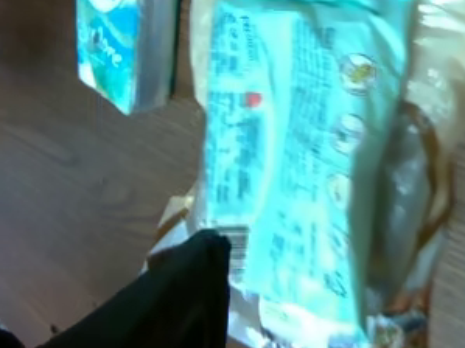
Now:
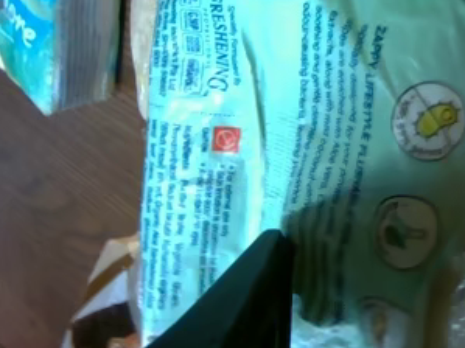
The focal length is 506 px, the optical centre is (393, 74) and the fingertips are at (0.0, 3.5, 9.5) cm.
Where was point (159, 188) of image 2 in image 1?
[215, 130]
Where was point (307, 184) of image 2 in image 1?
[296, 117]
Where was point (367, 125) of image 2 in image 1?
[325, 79]
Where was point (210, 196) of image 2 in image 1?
[244, 132]
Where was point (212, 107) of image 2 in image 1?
[245, 81]
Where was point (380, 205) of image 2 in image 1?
[334, 122]
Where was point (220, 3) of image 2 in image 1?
[247, 23]
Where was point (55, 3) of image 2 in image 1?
[135, 36]
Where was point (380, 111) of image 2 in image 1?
[332, 71]
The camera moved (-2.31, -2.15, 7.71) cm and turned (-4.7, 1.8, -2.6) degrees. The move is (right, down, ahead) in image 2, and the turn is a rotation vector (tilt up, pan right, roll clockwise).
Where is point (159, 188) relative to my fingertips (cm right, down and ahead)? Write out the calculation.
Same point in image 1: (215, 130)
Lens distortion: small
Without the rotation = (215, 130) rotated by (4.7, -1.8, 2.6) degrees = (196, 80)
Disparity in y = 80 − 188 = -108 px
Pixels from centre = 80 − 74 = 6 px
Depth = (focal length × move down − pixels from centre × move ahead) / disparity = (506 × (-2.15) − 6 × 7.71) / (-108) = (-1087.9 − 46.26) / (-108) = -1134.16 / (-108) = 10.5 cm
Right of the camera = (x − centre x) × depth / focal length = (159 − 393) × 10.5 / 506 = -4.9 cm
Down from the camera = (y − centre y) × depth / focal length = (188 − 74) × 10.5 / 506 = 2.4 cm
From the fingertips = (right, down, depth) − fingertips = (-4.9, 2.4, 10.5) − (0.0, 3.5, 9.5) = (-4.9, -1.1, 1.0) cm
If I closed now, would that point be between the fingertips? maybe
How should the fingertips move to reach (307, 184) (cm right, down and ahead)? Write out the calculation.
Same point in image 1: (296, 117)
Lens distortion: small
Without the rotation = (296, 117) rotated by (4.7, -1.8, 2.6) degrees = (279, 71)
Disparity in y = 71 − 184 = -113 px
Pixels from centre = 71 − 74 = -3 px
Depth = (focal length × move down − pixels from centre × move ahead) / disparity = (506 × (-2.15) − (-3) × 7.71) / (-113) = (-1087.9 − (-23.13)) / (-113) = -1064.77 / (-113) = 9.4 cm
Right of the camera = (x − centre x) × depth / focal length = (307 − 393) × 9.4 / 506 = -1.6 cm
Down from the camera = (y − centre y) × depth / focal length = (184 − 74) × 9.4 / 506 = 2.0 cm
From the fingertips = (right, down, depth) − fingertips = (-1.6, 2.0, 9.4) − (0.0, 3.5, 9.5) = (-1.6, -1.5, -0.1) cm
If I closed now, would that point be between the fingertips? maybe
